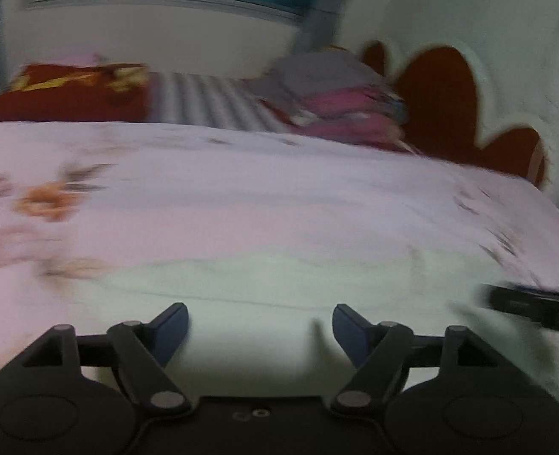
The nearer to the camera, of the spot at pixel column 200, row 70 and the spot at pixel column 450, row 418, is the spot at pixel column 450, row 418.
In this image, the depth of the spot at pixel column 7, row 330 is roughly 107 mm.
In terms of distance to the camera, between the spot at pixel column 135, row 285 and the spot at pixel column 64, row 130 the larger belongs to the spot at pixel column 64, row 130.
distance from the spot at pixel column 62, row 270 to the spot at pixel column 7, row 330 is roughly 51 mm
